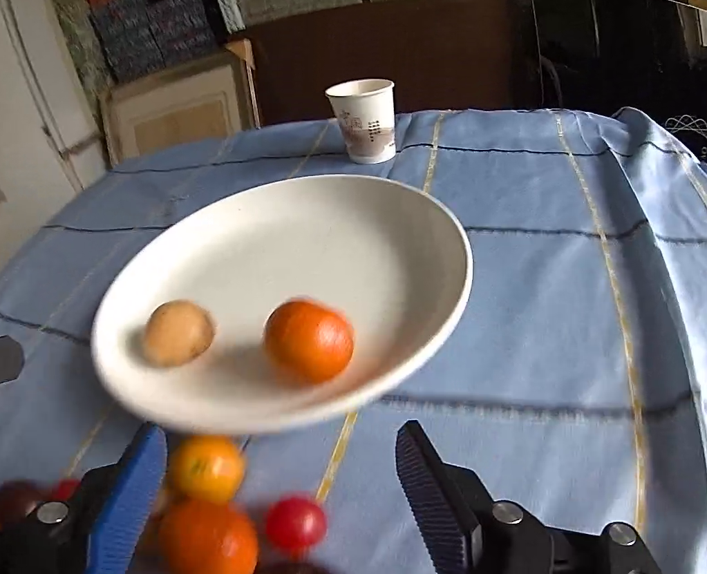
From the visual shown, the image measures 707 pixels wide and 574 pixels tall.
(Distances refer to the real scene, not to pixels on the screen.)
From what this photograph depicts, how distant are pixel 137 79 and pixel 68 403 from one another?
4.970ft

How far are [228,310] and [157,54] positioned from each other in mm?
1499

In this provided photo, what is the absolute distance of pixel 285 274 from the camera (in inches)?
12.57

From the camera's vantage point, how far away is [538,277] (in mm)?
280

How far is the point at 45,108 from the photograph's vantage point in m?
1.144

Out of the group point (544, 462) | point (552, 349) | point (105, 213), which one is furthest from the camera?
point (105, 213)

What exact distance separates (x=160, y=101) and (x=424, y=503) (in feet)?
5.061

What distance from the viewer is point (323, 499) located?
0.604 ft

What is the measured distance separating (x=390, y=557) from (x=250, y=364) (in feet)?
0.467

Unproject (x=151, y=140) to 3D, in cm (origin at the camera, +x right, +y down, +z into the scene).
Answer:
(-70.7, -54.8, 135.5)

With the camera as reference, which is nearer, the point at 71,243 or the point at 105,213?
the point at 71,243

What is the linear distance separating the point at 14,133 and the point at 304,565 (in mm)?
1584

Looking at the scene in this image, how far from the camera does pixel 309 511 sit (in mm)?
160

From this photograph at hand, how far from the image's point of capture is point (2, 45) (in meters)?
0.911

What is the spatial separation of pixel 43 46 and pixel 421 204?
160.0 cm

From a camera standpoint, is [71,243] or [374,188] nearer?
[374,188]

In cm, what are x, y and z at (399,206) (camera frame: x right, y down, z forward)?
(3.6, -6.2, 32.7)

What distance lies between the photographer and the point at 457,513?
0.076 meters

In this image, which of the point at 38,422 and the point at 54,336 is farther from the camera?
the point at 54,336

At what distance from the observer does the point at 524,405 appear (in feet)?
0.679

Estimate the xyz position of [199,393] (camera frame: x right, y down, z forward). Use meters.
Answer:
(-0.089, 0.062, 0.232)

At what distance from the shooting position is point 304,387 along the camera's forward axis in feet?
0.740

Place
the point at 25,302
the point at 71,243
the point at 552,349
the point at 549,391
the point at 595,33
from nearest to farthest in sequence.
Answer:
the point at 549,391, the point at 552,349, the point at 25,302, the point at 71,243, the point at 595,33
